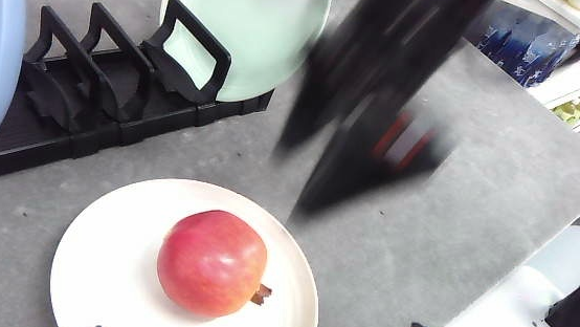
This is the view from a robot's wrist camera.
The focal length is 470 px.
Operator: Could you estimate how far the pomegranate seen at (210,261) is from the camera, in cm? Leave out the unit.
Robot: 32.0
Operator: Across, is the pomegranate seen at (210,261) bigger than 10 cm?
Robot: no
